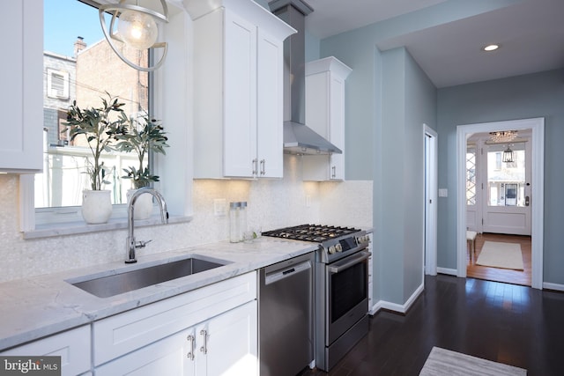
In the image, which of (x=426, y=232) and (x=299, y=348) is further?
(x=426, y=232)

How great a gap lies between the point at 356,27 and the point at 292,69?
105 cm

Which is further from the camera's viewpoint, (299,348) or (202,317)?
(299,348)

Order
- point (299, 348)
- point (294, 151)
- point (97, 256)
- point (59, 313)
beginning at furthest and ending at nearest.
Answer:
point (294, 151) → point (299, 348) → point (97, 256) → point (59, 313)

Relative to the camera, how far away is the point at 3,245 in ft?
4.64

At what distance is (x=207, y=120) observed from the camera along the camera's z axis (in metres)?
2.14

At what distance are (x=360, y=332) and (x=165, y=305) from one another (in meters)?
1.99

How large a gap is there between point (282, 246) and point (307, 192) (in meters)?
1.33

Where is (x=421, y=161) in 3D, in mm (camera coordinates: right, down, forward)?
(1713, -324, 3900)

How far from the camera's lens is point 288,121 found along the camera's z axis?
281cm

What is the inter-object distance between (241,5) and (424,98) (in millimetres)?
2886

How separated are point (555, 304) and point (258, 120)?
389 centimetres

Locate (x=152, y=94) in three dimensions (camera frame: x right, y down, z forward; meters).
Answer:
(-0.92, -0.66, 2.26)

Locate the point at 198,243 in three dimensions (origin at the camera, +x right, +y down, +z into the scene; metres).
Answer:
(-0.59, 0.40, 2.27)

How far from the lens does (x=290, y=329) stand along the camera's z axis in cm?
208

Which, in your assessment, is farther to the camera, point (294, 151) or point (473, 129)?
point (473, 129)

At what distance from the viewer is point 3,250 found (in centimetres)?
141

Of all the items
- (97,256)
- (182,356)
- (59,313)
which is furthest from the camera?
(97,256)

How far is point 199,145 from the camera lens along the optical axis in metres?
2.18

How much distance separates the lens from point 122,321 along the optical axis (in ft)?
3.97

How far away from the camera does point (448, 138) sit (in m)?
4.72

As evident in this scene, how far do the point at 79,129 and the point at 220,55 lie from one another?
95 cm

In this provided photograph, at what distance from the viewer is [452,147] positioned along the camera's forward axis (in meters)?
4.70
